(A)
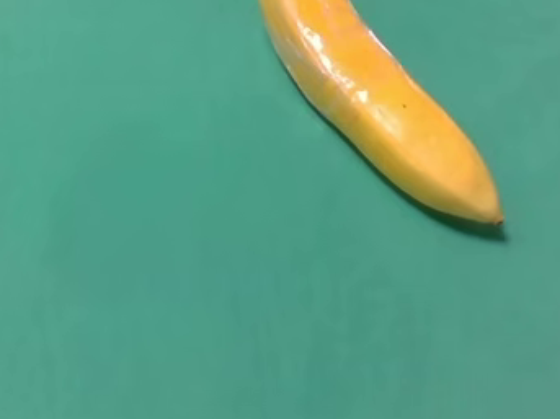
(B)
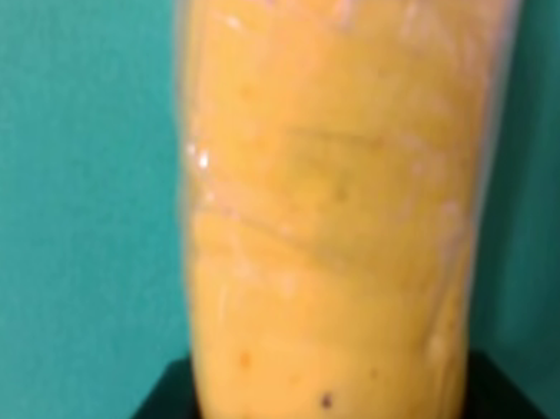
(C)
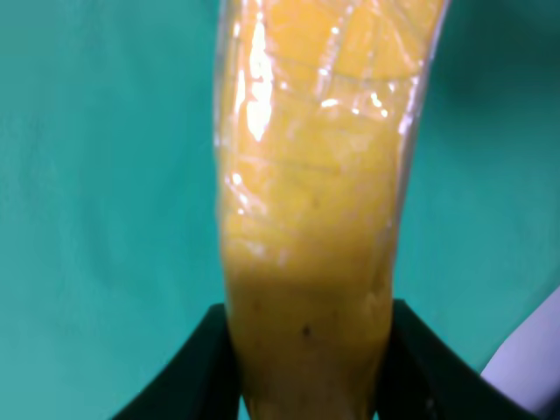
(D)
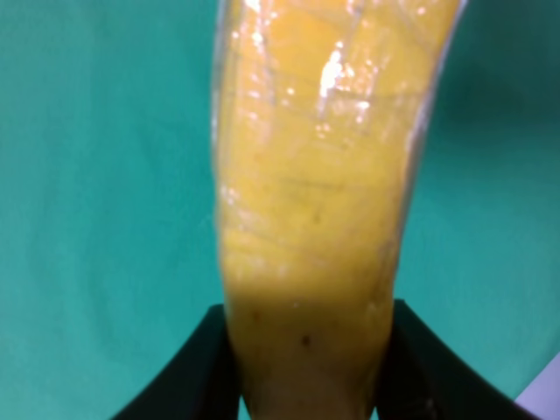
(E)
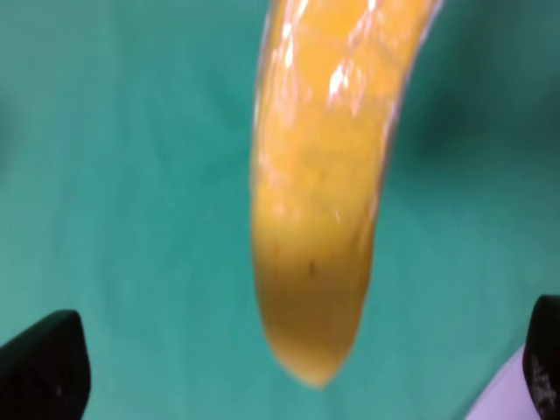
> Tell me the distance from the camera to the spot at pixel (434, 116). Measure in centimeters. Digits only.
33.9
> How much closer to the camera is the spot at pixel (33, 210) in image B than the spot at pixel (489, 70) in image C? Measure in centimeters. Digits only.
14.8
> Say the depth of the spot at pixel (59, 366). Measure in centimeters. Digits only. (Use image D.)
32.4
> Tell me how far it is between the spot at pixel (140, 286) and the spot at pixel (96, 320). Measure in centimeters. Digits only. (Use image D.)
3.4
